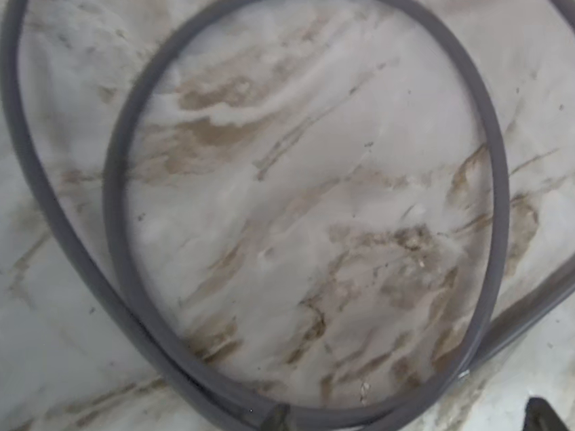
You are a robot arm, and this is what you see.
- Tell me the distance from the viewpoint to the spot at pixel x=121, y=43.
(A) 0.235 metres
(B) 0.338 metres
(C) 0.163 metres
- (C) 0.163 metres
- Which is the far one, the spot at pixel x=403, y=421 or the spot at pixel x=531, y=422?
(A) the spot at pixel x=531, y=422
(B) the spot at pixel x=403, y=421
- (B) the spot at pixel x=403, y=421
- How much distance separates the camera from the spot at pixel x=490, y=244?
(A) 0.236 metres
(B) 0.075 metres
(C) 0.133 metres
(D) 0.042 metres
- (C) 0.133 metres
